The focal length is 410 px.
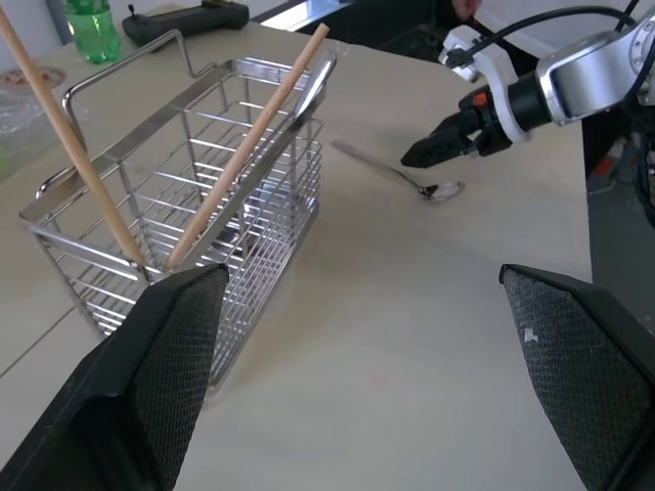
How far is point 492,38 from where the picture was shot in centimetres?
33.0

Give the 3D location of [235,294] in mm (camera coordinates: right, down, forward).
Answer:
(-66, 34, 295)

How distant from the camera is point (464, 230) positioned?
0.392m

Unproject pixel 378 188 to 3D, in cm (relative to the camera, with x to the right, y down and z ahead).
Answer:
(5.4, -6.2, 42.7)

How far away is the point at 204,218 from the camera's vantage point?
206 millimetres

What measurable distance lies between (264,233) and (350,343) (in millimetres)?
104

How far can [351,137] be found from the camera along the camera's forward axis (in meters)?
0.489

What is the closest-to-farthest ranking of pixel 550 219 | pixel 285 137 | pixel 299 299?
pixel 285 137
pixel 299 299
pixel 550 219

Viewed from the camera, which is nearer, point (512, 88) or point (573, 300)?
point (573, 300)

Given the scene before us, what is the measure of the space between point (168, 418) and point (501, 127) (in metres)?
0.350

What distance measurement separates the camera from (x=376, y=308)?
1.060 feet

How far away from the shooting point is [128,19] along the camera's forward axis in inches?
24.91

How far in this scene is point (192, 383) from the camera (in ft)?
0.254

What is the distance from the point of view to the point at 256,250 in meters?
0.307

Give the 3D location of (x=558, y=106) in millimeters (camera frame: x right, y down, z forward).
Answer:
(181, -110, 313)

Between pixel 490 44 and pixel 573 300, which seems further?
pixel 490 44

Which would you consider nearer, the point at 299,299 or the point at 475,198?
the point at 299,299

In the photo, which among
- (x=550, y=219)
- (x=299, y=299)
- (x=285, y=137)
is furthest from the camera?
(x=550, y=219)

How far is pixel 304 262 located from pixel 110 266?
0.632 feet

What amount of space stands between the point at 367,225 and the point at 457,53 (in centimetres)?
16.6

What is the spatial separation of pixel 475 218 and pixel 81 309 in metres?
0.344

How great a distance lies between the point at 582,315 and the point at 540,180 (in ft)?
1.469

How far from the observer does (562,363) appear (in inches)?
2.98
